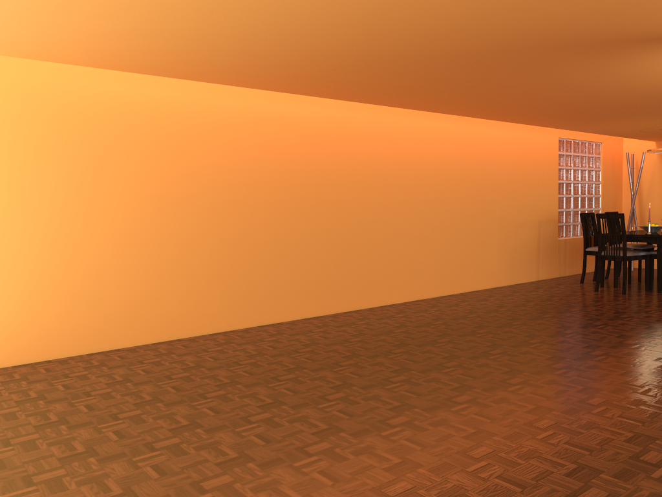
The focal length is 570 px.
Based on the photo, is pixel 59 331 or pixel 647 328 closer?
pixel 59 331

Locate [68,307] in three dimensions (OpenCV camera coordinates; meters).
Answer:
(-1.65, 0.37, 3.59)

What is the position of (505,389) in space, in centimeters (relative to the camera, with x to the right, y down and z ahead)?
(85, 69, 279)

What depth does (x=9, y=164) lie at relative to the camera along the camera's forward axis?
3.36m

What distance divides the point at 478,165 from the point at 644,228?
1957 mm

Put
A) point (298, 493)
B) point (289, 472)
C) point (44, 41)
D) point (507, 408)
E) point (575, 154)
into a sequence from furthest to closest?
point (575, 154)
point (44, 41)
point (507, 408)
point (289, 472)
point (298, 493)

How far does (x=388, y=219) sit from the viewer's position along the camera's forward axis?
528 cm

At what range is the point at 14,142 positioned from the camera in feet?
11.1

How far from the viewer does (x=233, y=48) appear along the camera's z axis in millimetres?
2900

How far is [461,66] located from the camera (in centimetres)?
337

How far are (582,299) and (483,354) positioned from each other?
2441 mm

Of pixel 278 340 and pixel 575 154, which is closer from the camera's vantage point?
pixel 278 340

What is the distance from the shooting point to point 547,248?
694cm

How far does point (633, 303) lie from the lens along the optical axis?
5117mm

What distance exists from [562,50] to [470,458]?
221 cm

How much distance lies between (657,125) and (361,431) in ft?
17.8

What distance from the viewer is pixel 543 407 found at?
254 cm

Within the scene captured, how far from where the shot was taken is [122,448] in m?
2.18

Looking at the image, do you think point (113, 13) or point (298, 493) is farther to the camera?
point (113, 13)

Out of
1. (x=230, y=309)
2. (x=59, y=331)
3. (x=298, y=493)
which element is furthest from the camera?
(x=230, y=309)

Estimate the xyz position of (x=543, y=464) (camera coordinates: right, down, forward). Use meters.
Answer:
(0.73, 0.74, 1.98)

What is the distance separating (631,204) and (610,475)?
6696mm

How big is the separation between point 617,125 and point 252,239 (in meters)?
4.14
